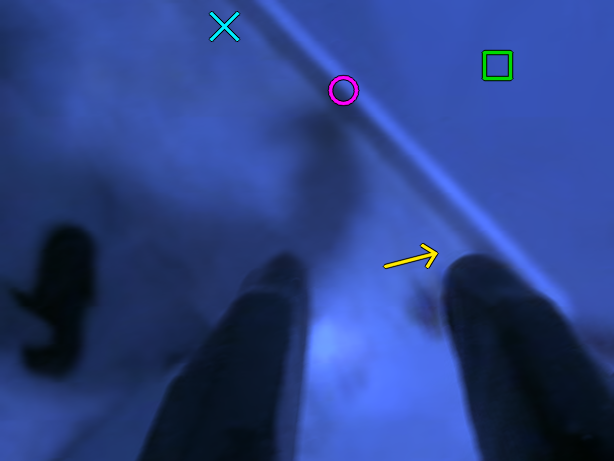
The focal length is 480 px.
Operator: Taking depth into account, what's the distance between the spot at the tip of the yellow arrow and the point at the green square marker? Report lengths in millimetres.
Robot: 377
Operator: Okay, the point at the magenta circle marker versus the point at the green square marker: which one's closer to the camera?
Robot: point at the green square marker
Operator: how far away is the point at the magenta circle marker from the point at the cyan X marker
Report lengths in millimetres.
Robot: 215
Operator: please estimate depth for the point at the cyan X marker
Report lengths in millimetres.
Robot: 678
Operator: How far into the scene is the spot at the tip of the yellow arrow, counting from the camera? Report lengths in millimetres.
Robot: 649
